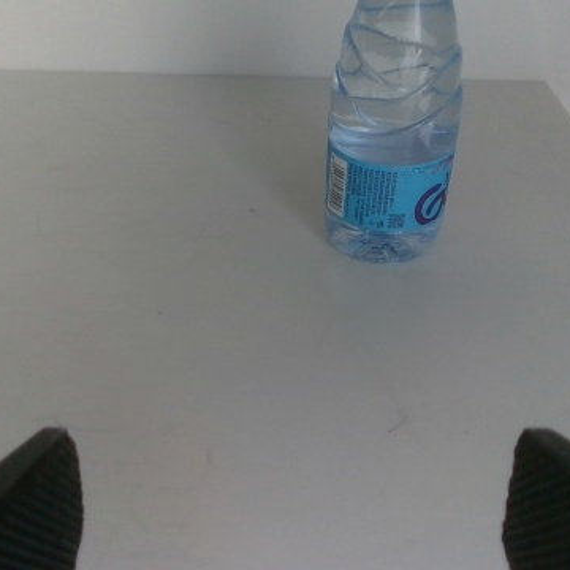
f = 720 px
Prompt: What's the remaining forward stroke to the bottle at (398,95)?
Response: About 9.5 in.

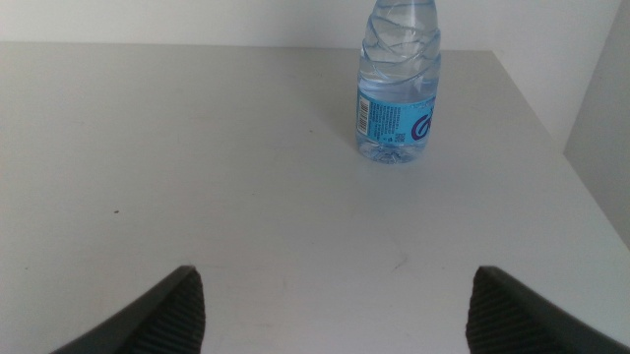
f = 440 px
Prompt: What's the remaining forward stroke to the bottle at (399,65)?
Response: About 9.6 in.

